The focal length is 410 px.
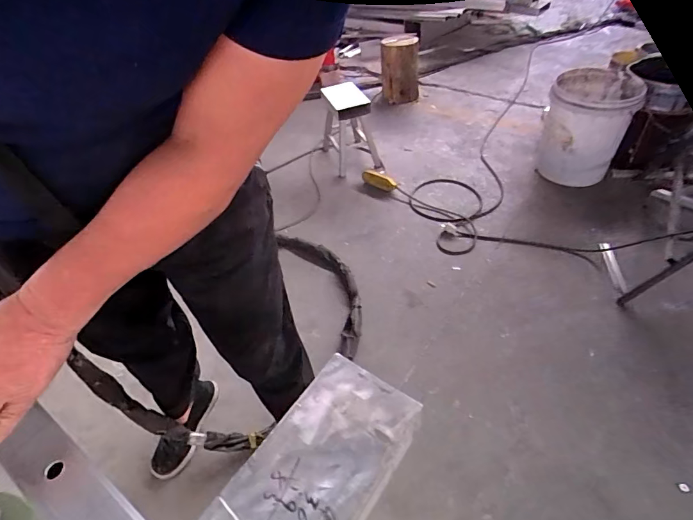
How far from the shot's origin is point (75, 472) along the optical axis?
1.306ft

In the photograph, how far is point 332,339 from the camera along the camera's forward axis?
49.01 inches

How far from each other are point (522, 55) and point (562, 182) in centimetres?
116.8

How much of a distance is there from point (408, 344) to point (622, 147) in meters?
1.13

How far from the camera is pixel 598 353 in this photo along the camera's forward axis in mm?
1148

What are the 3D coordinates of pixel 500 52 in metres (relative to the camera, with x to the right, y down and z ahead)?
(0.892, -1.204, 2.377)

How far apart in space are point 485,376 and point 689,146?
114.8 centimetres

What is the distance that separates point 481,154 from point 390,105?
2.236 feet

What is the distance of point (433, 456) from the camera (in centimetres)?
99.7

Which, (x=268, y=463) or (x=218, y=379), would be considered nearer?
(x=268, y=463)

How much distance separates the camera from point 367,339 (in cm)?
131.2

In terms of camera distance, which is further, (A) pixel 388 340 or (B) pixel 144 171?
(A) pixel 388 340

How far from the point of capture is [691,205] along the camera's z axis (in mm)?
1132

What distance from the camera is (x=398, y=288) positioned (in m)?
1.38

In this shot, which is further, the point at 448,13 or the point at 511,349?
the point at 448,13

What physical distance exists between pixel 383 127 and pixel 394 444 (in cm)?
192.0

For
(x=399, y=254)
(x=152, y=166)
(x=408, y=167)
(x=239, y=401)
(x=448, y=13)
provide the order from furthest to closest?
1. (x=448, y=13)
2. (x=408, y=167)
3. (x=399, y=254)
4. (x=239, y=401)
5. (x=152, y=166)

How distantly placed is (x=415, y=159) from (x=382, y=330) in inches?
34.47

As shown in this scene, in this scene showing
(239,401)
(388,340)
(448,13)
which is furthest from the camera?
(448,13)

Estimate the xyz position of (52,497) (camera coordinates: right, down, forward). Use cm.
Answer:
(-26.7, 21.6, 37.3)

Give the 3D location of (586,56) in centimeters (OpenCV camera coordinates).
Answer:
(129.5, -109.8, 221.5)

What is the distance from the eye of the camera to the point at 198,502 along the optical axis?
1.00 m

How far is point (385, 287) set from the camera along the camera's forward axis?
1406 mm
